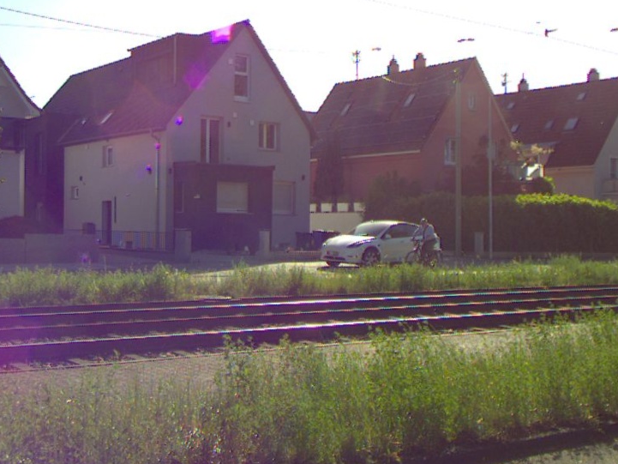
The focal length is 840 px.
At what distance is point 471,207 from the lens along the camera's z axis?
40.5 metres

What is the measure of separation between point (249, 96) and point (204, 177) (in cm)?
542

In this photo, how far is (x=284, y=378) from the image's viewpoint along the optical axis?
622cm

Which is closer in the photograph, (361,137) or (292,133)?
(292,133)

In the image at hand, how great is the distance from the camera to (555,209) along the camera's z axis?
43.6 metres

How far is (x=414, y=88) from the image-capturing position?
1969 inches

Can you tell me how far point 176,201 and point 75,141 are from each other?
28.4 ft

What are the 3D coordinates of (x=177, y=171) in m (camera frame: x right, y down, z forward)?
(-5.51, -2.46, 35.30)

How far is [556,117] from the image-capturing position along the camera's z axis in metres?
61.7

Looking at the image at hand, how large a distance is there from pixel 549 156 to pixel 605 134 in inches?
134

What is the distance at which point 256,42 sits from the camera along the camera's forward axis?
1527 inches

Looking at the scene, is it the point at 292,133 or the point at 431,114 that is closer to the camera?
the point at 292,133

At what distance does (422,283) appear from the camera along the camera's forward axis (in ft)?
65.1

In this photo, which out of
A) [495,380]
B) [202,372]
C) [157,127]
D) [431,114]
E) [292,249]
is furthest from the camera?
[431,114]

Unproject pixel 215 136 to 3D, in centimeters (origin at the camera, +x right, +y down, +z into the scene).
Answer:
(-417, -408, 3780)

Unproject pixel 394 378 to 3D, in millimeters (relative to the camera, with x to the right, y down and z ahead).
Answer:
(571, 1001, 6339)

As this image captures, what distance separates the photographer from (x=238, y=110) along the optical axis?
3832 cm

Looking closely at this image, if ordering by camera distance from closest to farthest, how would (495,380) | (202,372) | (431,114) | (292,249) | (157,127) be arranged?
(495,380) → (202,372) → (292,249) → (157,127) → (431,114)

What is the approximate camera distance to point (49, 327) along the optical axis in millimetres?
12230

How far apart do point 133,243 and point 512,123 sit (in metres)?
35.3

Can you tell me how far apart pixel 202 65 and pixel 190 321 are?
85.1ft

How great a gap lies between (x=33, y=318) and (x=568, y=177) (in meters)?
50.9

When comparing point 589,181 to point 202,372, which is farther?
point 589,181
